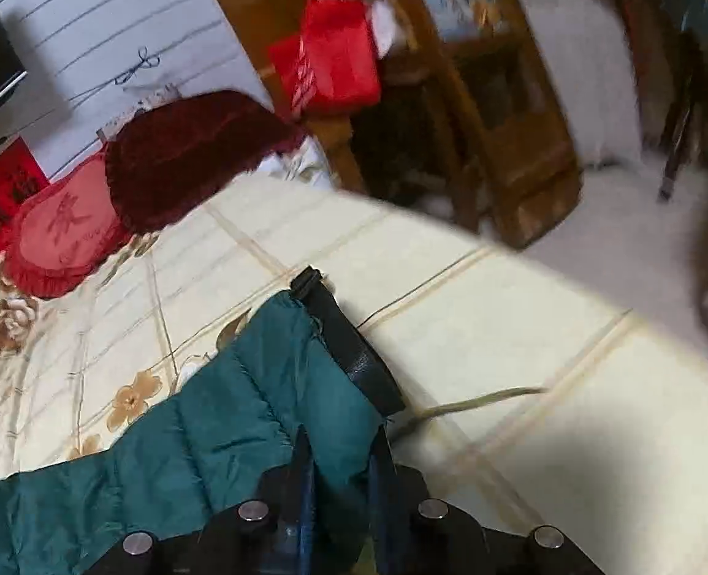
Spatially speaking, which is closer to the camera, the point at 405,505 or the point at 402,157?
the point at 405,505

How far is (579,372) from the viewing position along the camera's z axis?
0.14 m

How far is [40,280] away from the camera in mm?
700

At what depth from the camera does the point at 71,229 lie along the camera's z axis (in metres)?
0.71

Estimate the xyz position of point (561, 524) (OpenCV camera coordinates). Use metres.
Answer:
(0.073, 0.077, 0.095)

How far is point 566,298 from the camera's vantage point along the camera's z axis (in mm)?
171

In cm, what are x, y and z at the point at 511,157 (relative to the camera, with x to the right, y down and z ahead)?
(37.1, -31.8, 80.6)

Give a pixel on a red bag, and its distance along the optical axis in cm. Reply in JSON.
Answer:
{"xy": [330, 59], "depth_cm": 73.9}

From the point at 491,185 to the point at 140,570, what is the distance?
0.89 m

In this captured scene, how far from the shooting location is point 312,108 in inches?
32.11

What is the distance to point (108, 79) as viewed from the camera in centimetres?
73.7

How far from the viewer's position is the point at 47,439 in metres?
0.24

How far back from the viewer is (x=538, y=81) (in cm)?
79.9

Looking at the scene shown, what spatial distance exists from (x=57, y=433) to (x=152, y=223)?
57.4 centimetres

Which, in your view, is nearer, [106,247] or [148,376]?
[148,376]

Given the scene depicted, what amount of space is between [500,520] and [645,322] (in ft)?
0.38

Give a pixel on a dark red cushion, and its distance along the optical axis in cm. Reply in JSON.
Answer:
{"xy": [194, 150], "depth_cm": 81.2}

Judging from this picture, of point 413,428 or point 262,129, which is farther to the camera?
point 262,129

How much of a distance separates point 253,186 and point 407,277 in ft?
1.19

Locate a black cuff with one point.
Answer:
(354, 346)
